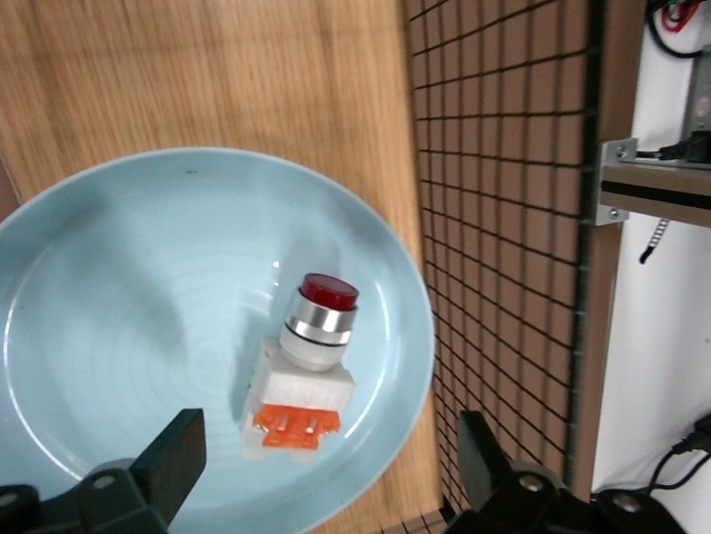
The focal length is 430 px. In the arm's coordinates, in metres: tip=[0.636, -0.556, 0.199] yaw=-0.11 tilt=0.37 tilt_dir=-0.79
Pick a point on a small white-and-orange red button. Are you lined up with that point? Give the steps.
Small white-and-orange red button: at (303, 374)
Where the gripper would land: (321, 406)
Offset right in the image ≈ -0.006 m
Offset up in the image ≈ 0.016 m
Image right, in the arm's axes = (cos(yaw), sin(yaw)) = (cos(-0.11), sin(-0.11)) = (0.994, -0.110)
Image up, in the arm's axes = (-sin(yaw), cos(yaw)) = (0.110, 0.994)
Move = offset right * image right + offset up * image up = -0.006 * (0.994, -0.110) + 0.016 * (0.110, 0.994) = (-0.004, 0.017) m
Target = tip + move = (0.636, -0.556) + (-0.004, 0.017) = (0.632, -0.539) m
Length of the move = sqrt((-0.004)^2 + 0.017^2) = 0.017 m
Lined up (within 0.02 m)? 0.017 < 0.02, so yes
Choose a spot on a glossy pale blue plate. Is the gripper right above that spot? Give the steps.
Glossy pale blue plate: at (100, 302)
Where the gripper would land: (321, 406)
Offset right in the image ≈ -0.081 m
Offset up in the image ≈ 0.048 m
Image right, in the arm's axes = (cos(yaw), sin(yaw)) = (cos(-0.11), sin(-0.11)) = (0.994, -0.110)
Image up, in the arm's axes = (-sin(yaw), cos(yaw)) = (0.110, 0.994)
Move = offset right * image right + offset up * image up = -0.081 * (0.994, -0.110) + 0.048 * (0.110, 0.994) = (-0.075, 0.057) m
Target = tip + move = (0.636, -0.556) + (-0.075, 0.057) = (0.561, -0.499) m
Length of the move = sqrt((-0.075)^2 + 0.057^2) = 0.094 m
Lined up (within 0.02 m)? 0.094 >= 0.02, so no
